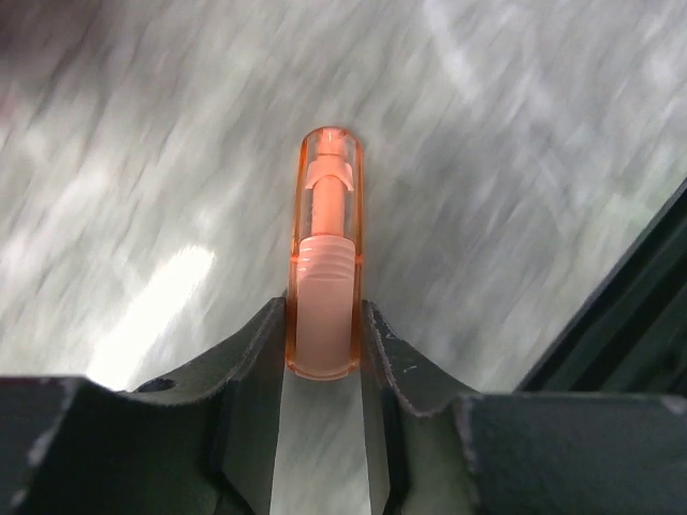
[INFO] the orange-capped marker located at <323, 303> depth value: 0.14 m
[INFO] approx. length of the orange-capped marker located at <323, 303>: 0.09 m
